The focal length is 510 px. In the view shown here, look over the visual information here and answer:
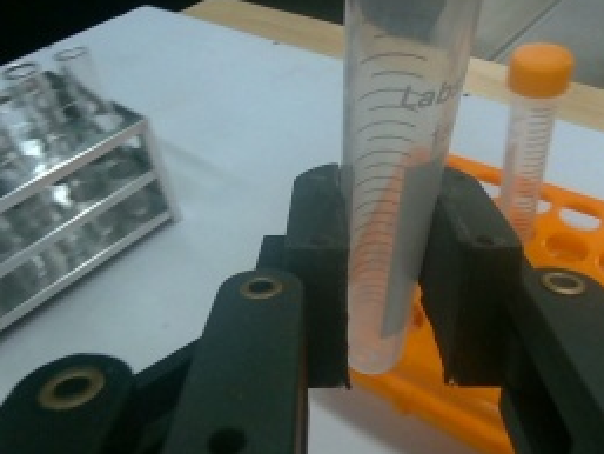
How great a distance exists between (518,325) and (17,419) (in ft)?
0.205

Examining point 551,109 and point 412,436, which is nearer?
point 551,109

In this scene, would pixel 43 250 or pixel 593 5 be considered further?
pixel 593 5

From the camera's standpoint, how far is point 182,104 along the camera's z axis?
0.424 meters

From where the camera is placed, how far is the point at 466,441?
0.623 ft

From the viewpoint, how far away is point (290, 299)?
69 mm

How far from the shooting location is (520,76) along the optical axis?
0.551ft

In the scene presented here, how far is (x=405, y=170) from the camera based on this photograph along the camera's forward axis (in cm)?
6.9

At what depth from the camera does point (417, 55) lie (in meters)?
0.056

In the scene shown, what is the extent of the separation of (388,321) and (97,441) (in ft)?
0.204

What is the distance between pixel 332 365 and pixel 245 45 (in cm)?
46.2

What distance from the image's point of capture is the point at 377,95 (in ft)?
0.200

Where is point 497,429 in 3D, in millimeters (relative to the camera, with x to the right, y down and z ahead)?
(71, 73, 181)

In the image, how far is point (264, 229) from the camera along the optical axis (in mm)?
310

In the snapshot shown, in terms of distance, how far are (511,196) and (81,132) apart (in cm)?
21.2

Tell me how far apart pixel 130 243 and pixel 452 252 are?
0.831 feet

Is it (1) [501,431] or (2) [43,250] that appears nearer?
(1) [501,431]

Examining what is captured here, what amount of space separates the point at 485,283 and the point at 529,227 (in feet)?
0.506

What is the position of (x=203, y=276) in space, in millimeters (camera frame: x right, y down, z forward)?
(-53, 27, 287)

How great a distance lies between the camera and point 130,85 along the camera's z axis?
0.455 metres

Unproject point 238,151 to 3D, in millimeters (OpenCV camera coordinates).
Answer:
(-44, -54, 370)

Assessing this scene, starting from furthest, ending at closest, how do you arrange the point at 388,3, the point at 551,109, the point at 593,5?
the point at 593,5, the point at 551,109, the point at 388,3

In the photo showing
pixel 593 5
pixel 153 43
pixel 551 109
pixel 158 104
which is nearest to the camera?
pixel 551 109
